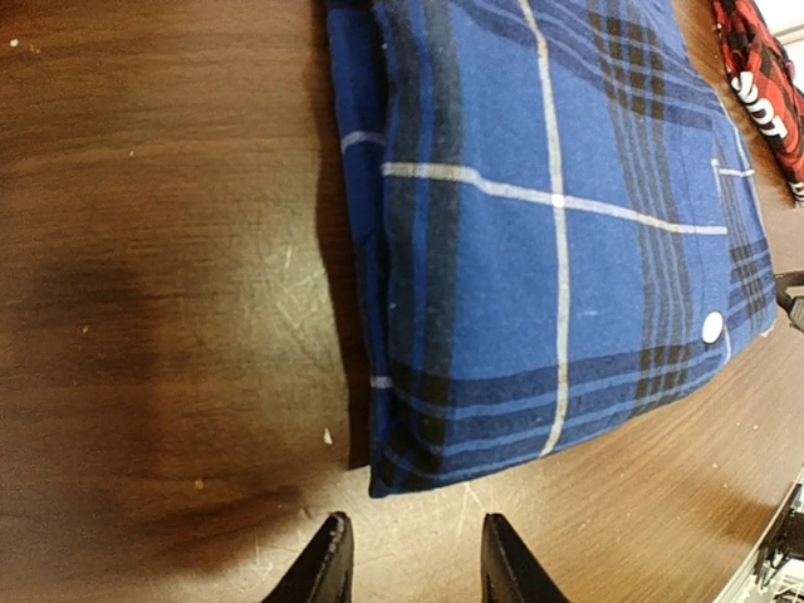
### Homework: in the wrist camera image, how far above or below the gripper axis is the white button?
2.4 cm up

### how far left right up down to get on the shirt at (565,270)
3.8 cm right; 5.4 cm up

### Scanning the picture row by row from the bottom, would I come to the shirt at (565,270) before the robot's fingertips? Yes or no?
no

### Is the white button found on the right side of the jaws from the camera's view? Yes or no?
yes

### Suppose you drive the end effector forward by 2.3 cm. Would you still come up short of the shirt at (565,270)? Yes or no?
yes

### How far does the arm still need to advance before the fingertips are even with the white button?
~6.6 cm

